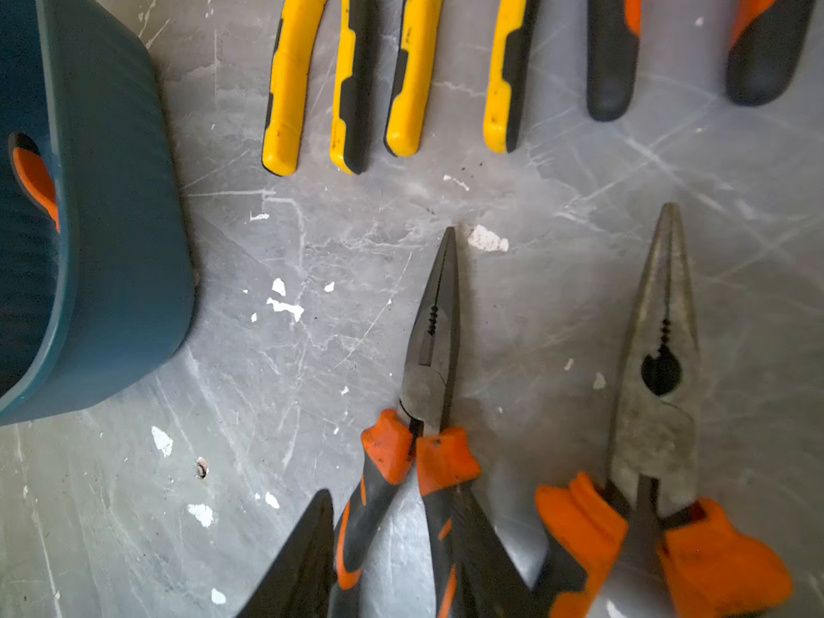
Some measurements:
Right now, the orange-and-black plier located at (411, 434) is 3.1 centimeters from the gripper tips.
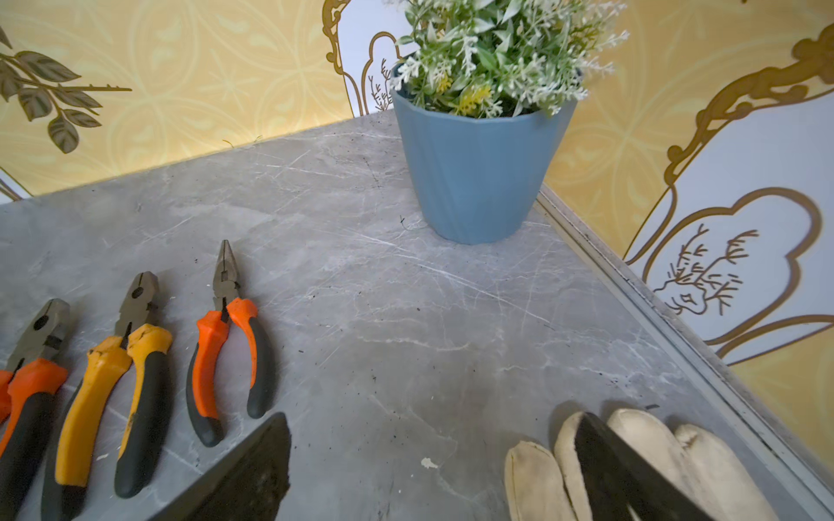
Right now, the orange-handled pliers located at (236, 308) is 19.8 centimeters from the gripper tips.
